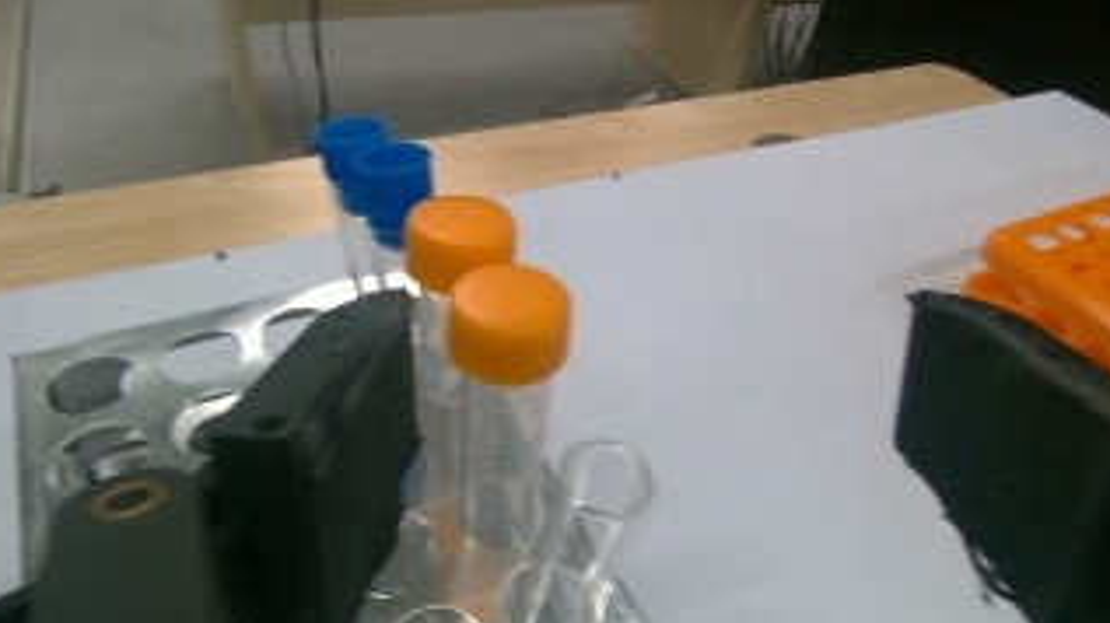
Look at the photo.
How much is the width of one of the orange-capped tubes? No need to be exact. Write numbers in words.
two centimetres

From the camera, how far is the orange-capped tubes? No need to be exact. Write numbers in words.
twelve centimetres

